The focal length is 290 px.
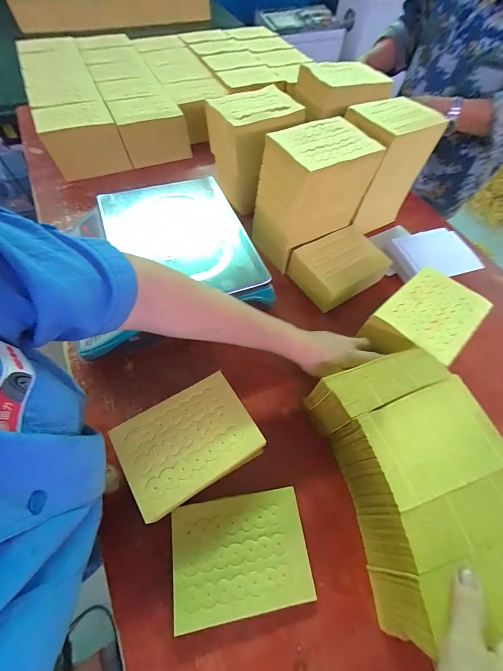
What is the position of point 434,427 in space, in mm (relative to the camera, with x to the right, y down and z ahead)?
(219, 109, 353)

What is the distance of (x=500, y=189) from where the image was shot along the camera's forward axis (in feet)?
6.935

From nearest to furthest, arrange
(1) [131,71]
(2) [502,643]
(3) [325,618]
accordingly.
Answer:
(2) [502,643] → (3) [325,618] → (1) [131,71]

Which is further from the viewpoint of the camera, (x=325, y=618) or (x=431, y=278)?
(x=431, y=278)

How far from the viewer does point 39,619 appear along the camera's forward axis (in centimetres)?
21.9

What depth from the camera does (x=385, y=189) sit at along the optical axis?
1.956 ft

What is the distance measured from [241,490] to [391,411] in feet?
0.732

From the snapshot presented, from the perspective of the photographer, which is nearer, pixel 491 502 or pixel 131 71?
pixel 491 502

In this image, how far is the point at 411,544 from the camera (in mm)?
293

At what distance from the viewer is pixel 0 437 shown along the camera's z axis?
192 millimetres

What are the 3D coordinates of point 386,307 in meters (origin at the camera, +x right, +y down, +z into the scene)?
(0.207, -0.044, 0.450)

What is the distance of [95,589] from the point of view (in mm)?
1013

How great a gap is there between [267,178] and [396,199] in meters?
0.315

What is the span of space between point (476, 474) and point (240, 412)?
27.5cm

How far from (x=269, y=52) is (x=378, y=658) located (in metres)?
1.388

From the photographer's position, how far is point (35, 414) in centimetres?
23.4

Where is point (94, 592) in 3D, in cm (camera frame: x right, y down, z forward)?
(-53.0, 86.6, 100.7)

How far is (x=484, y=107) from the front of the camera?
680 millimetres

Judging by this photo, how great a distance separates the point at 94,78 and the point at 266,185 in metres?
0.602

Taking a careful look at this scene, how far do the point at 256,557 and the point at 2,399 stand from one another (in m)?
0.327

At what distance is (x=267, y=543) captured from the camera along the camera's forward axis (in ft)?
1.215

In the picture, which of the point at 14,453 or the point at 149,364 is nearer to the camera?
the point at 14,453

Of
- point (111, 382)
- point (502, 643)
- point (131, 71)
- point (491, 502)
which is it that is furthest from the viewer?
point (131, 71)
